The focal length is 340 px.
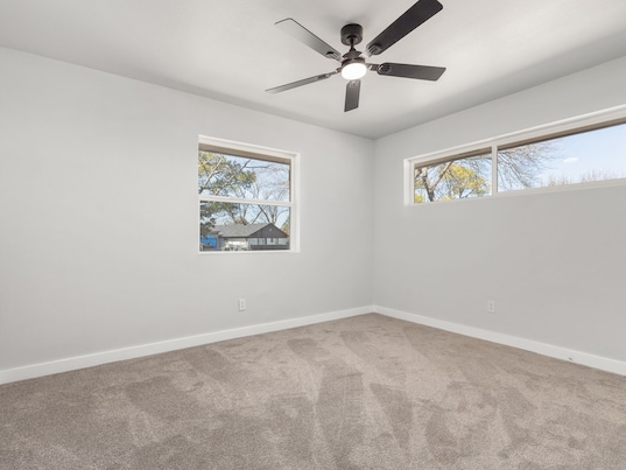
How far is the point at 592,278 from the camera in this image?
2.89 metres

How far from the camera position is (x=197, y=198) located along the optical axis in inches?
136

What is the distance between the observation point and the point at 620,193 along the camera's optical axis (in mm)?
2754

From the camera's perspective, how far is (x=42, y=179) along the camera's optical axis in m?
2.68

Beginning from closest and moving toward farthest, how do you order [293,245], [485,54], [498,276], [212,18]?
1. [212,18]
2. [485,54]
3. [498,276]
4. [293,245]

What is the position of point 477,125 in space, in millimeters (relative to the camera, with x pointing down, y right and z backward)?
(-1186, 1777, -3707)

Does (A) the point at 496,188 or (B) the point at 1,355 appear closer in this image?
(B) the point at 1,355

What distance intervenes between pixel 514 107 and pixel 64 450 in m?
4.35

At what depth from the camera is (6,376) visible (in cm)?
253

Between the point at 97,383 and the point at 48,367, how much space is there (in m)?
0.51

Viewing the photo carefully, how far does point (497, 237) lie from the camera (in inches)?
140

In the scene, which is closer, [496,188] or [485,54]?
[485,54]

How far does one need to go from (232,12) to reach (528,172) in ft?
10.0

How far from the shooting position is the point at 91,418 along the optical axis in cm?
204

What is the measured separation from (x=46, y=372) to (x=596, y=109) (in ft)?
16.2

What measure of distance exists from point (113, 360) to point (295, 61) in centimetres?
296

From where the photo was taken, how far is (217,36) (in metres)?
2.41

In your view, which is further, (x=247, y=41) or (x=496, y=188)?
(x=496, y=188)

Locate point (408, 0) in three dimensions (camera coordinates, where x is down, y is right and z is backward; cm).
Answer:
(-139, 57, -203)

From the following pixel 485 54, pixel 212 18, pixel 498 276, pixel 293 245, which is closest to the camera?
pixel 212 18

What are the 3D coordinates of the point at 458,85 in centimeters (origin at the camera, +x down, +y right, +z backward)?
(-139, 136, -319)

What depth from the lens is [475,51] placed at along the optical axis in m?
2.62

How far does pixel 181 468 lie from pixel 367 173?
13.4 ft
